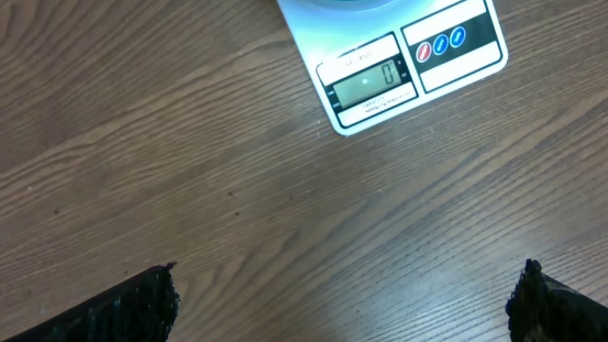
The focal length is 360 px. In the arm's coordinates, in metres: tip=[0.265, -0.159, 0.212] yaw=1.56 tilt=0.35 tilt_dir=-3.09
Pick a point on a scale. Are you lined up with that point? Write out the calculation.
Scale: at (395, 48)
Where the gripper would land: (355, 174)
Offset right in the image ≈ 0.030 m
Offset up in the image ≈ 0.103 m
Image right, in the arm's axes = (cos(yaw), sin(yaw)) = (cos(1.56), sin(1.56)) = (0.011, 1.000)
Image up, in the arm's axes = (-sin(yaw), cos(yaw)) = (-1.000, 0.011)
Move = offset right * image right + offset up * image up = 0.030 * (0.011, 1.000) + 0.103 * (-1.000, 0.011) = (-0.103, 0.031) m
New position = tip + move = (0.265, -0.159) + (-0.103, 0.031) = (0.162, -0.128) m
Length of the move = sqrt((-0.103)^2 + 0.031^2) = 0.108 m
Lined up (within 0.02 m)? 0.108 >= 0.02, so no
